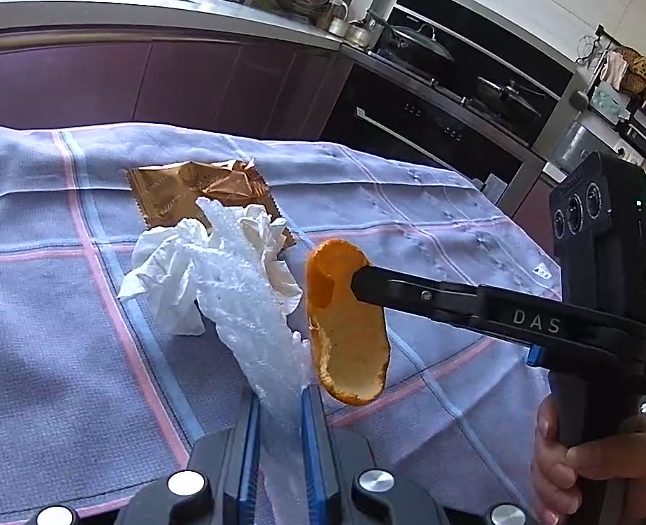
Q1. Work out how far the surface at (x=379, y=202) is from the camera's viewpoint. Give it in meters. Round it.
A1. 0.47 m

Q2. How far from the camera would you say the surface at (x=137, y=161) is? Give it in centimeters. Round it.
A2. 31 cm

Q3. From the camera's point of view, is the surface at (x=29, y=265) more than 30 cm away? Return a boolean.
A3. False

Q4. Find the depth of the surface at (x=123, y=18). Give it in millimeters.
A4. 581 mm

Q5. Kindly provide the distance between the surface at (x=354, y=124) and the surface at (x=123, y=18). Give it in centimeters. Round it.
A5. 114 cm

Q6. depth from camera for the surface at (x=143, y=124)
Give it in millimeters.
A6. 353 mm

